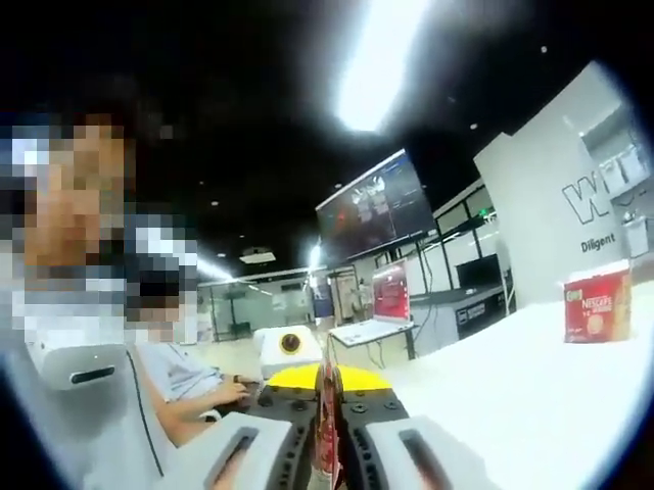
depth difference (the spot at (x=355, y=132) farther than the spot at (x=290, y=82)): 69 cm
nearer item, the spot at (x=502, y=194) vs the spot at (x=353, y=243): the spot at (x=353, y=243)
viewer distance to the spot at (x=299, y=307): 496 cm
